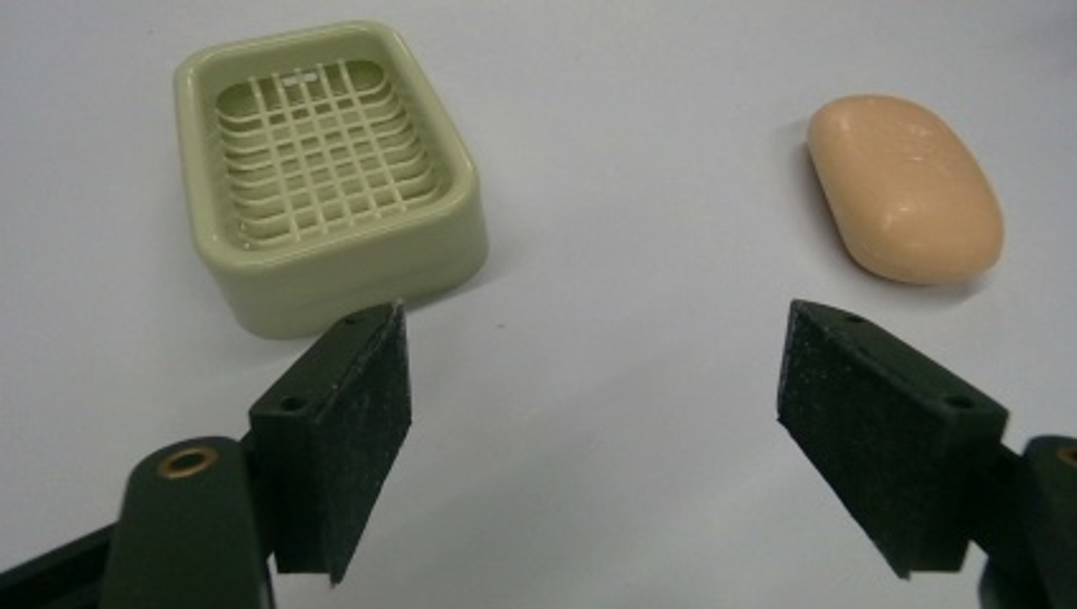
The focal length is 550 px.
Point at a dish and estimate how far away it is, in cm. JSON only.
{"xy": [323, 173], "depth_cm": 19.5}
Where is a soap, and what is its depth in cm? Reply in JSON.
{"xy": [905, 189], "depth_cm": 18.6}
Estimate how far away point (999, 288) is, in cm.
19.3
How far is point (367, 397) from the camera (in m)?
0.080
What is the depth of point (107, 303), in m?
0.178
